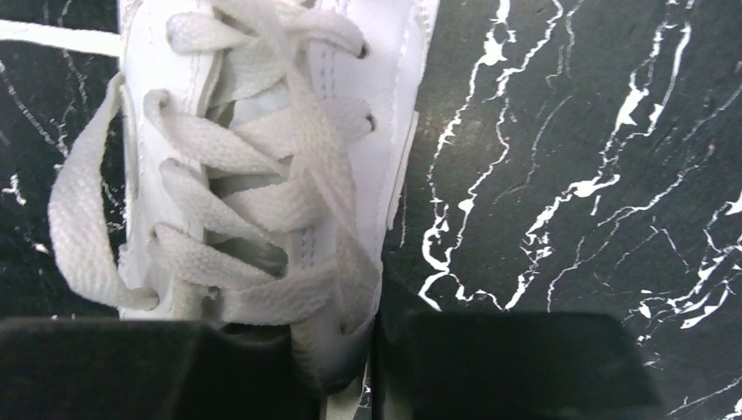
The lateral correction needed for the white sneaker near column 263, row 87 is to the left.
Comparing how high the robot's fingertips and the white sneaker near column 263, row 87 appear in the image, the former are lower.
